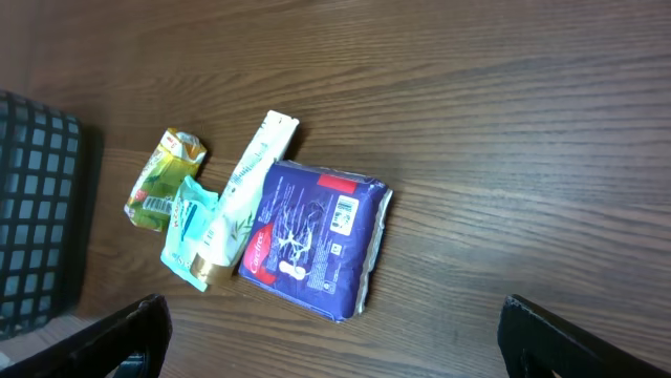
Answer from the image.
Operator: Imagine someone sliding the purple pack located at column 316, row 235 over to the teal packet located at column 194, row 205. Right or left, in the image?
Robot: left
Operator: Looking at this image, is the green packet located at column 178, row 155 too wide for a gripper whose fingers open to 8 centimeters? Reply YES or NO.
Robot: NO
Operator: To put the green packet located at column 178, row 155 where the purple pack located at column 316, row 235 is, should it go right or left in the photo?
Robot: right
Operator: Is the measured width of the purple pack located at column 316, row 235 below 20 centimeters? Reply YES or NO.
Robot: YES
